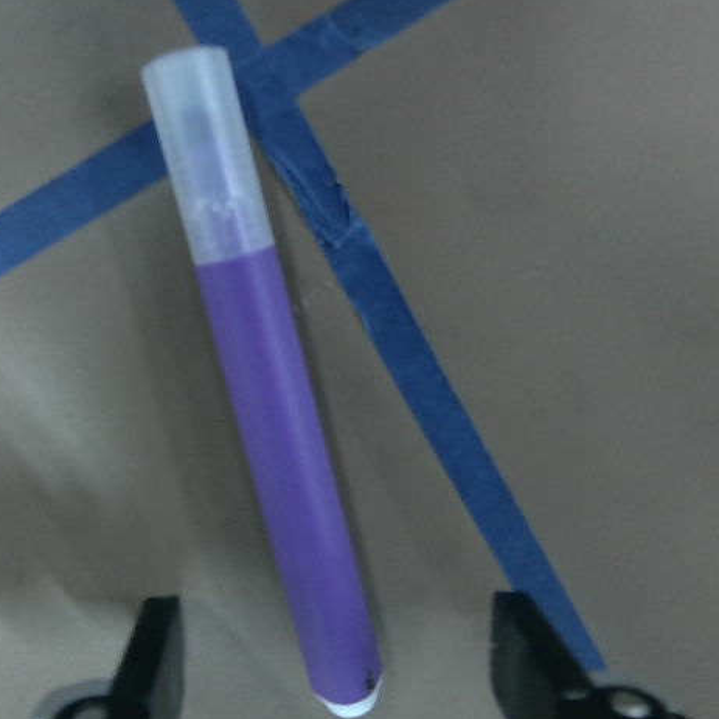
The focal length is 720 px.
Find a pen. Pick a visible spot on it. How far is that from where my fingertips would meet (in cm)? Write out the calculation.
Where the fingertips would meet: pixel (335, 627), depth ~ 16.0 cm
Pen: pixel (190, 87), depth ~ 12.7 cm
Ahead = object depth - fingertip depth = 12.7 - 16.0 = -3.3 cm
Right of the fingertips ~ -2.8 cm
Down from the fingertips ~ -10.7 cm
Total distance = sqrt(ahead**2 + right**2 + down**2) = sqrt((-3.3)**2 + (-2.8)**2 + (-10.7)**2) = 11.5 cm
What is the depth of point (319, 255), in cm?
14.2
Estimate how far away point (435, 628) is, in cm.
16.0
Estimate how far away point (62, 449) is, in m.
0.145
